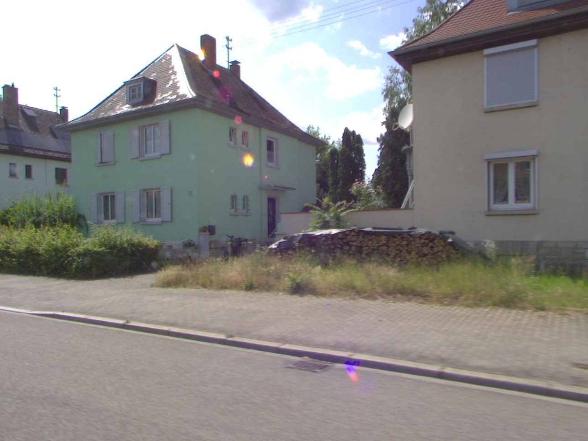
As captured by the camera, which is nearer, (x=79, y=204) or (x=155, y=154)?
(x=155, y=154)

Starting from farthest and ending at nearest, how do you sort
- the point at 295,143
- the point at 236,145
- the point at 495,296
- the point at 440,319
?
the point at 295,143 → the point at 236,145 → the point at 495,296 → the point at 440,319

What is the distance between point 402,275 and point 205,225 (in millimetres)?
11818

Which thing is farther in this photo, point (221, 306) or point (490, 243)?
point (490, 243)

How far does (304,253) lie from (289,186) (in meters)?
12.8

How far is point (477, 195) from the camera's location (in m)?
13.9

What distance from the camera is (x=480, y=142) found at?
1389 cm

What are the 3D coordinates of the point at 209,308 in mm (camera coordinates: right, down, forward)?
(-1669, 1684, 8896)

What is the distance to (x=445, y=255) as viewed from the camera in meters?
11.5

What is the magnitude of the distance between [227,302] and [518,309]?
5.68 metres

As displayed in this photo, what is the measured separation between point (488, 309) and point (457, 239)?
135 inches

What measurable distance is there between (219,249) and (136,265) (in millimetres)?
4968

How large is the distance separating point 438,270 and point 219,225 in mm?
11972

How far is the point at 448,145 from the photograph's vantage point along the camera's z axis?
14384mm

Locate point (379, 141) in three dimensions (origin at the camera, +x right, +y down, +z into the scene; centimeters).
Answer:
(526, -465, 2792)

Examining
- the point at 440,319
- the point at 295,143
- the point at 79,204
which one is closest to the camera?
the point at 440,319

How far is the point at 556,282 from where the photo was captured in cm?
1035

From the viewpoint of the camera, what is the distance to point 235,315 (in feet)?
26.7

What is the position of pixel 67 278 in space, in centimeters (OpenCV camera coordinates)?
(-749, 184, 1480)

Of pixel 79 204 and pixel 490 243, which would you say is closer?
pixel 490 243

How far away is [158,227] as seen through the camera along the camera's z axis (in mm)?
21162

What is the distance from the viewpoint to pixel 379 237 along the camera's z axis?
12.5 m

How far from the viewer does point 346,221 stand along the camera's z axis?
15.9 metres
